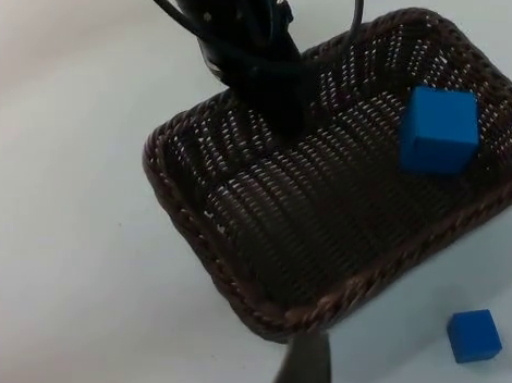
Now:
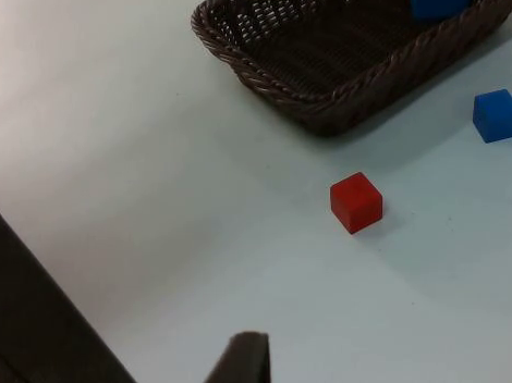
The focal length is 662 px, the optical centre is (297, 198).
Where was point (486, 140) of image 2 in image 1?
[458, 361]
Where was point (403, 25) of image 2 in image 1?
[389, 170]
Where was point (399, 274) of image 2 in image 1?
out of view
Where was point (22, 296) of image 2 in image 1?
out of view
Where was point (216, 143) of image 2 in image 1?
[155, 304]
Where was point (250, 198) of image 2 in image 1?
out of view
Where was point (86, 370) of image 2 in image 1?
hidden
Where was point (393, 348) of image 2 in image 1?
out of view
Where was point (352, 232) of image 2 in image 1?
out of view
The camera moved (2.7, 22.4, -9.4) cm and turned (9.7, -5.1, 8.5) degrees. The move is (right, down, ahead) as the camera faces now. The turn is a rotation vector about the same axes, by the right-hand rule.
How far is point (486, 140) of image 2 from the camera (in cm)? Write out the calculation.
In image 1: (458, 361)
Lens distortion: small
With the camera's turn undone = (458, 361) rotated by (-9.7, 5.1, -8.5) degrees = (566, 459)
Disparity in y = 459 - 140 = 319 px
Pixels from centre = 459 - 198 = 261 px
Depth = (focal length * move down - pixels from centre * move ahead) / disparity = (662 * 22.4 - 261 * (-9.4)) / 319 = (14828.8 - (-2453.4)) / 319 = 17282.2 / 319 = 54.2 cm
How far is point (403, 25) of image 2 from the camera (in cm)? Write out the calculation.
In image 1: (389, 170)
Lens distortion: small
With the camera's turn undone = (389, 170) rotated by (-9.7, 5.1, -8.5) degrees = (454, 265)
Disparity in y = 265 - 25 = 240 px
Pixels from centre = 265 - 198 = 67 px
Depth = (focal length * move down - pixels from centre * move ahead) / disparity = (662 * 22.4 - 67 * (-9.4)) / 240 = (14828.8 - (-629.8)) / 240 = 15458.6 / 240 = 64.4 cm
